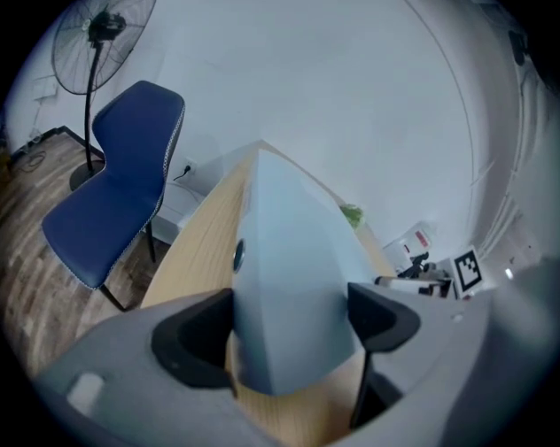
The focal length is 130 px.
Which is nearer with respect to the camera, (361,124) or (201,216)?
(201,216)

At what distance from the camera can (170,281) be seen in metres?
0.121

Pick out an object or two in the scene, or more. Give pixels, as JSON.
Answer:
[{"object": "folder", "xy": [289, 254]}]

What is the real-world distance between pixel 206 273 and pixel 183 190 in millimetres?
885

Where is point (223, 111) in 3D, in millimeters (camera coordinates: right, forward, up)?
(-293, 540, 578)

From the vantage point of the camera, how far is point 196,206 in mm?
769

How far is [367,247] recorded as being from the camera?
2.013 ft

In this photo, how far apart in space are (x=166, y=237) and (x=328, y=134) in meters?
1.111

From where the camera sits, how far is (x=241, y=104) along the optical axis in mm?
525

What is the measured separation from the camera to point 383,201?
884 millimetres

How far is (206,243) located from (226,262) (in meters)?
0.040

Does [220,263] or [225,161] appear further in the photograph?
[225,161]

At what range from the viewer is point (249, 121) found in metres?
0.583

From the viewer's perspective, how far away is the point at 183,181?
79.1 centimetres

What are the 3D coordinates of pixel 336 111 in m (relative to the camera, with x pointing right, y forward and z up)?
(0.283, 0.533, 0.573)

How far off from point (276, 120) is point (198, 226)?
0.667m

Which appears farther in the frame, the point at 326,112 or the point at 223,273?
the point at 326,112

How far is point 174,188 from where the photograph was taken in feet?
2.433
